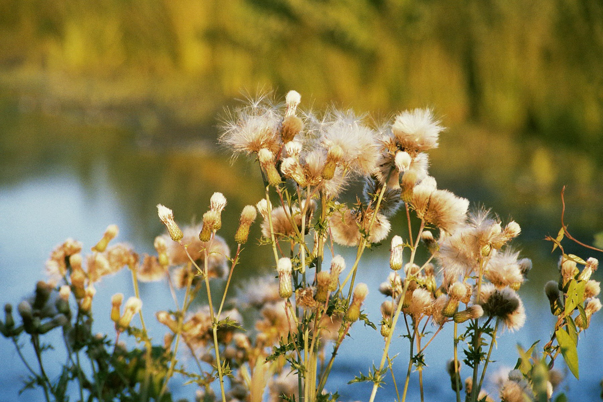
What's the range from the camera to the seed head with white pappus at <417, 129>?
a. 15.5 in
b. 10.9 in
a
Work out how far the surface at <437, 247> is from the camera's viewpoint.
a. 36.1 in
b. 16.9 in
b
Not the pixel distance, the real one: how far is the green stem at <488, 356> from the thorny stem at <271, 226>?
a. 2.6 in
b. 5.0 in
b
